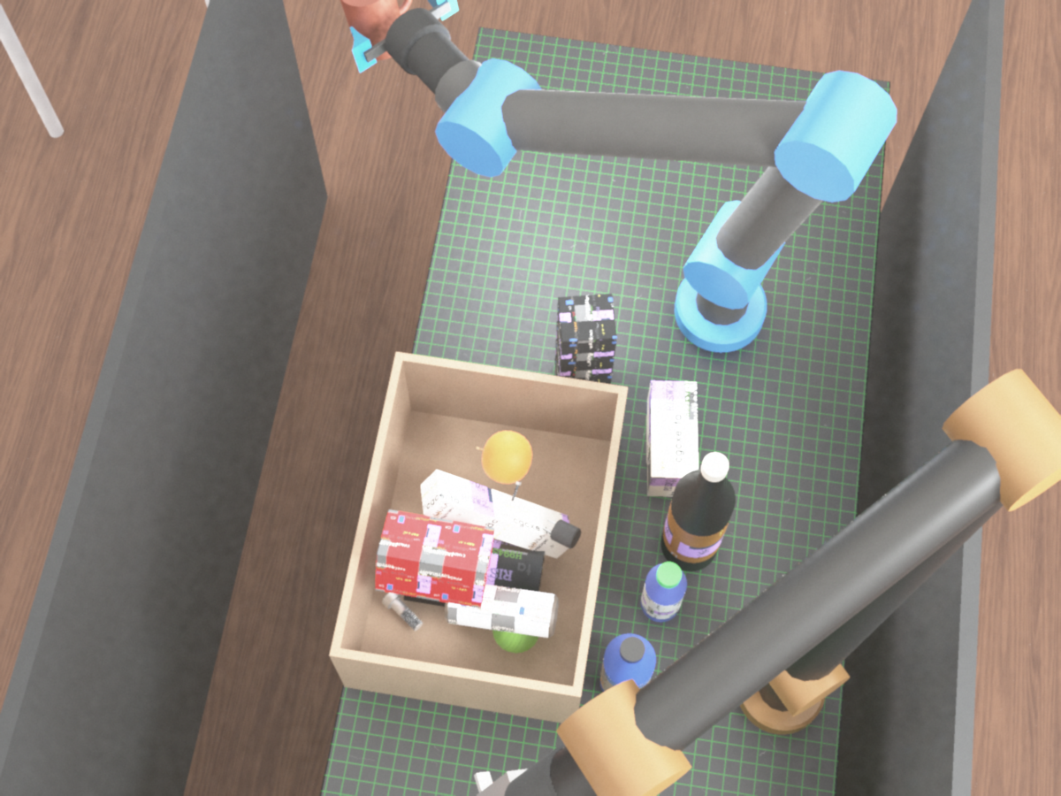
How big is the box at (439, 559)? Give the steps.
Real size ≈ 13.2 cm
Edge pixels: (378, 549), (488, 568)
Size in the image = √((488 − 378)² + (568 − 549)²) = 112 px
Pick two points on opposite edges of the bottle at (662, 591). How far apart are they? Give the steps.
Real size ≈ 4.9 cm
Edge pixels: (645, 585), (682, 598)
Size in the image = √((682 − 645)² + (598 − 585)²) = 39 px
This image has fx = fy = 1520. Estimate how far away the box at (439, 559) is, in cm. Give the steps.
Depth = focal length × real size ÷ size in the image = 1520 × 13.2 ÷ 112 = 179.1 cm
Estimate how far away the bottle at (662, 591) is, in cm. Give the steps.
Depth = focal length × real size ÷ size in the image = 1520 × 4.9 ÷ 39 = 191.0 cm
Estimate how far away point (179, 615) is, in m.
2.312
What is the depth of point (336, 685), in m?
2.575
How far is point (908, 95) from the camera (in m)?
3.044
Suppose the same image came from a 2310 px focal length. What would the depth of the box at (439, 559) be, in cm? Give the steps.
Depth = focal length × real size ÷ size in the image = 2310 × 13.2 ÷ 112 = 272.2 cm
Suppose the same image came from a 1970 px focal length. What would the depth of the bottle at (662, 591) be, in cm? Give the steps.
Depth = focal length × real size ÷ size in the image = 1970 × 4.9 ÷ 39 = 247.5 cm
